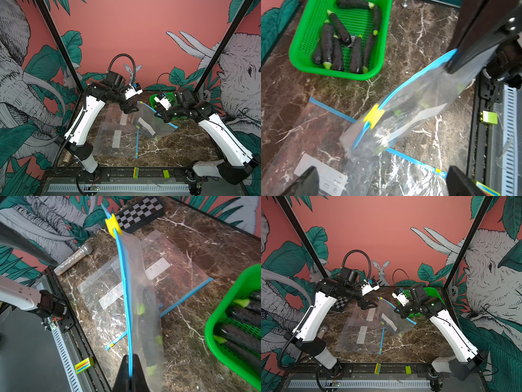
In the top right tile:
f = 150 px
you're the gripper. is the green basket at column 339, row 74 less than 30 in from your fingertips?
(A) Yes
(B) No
A
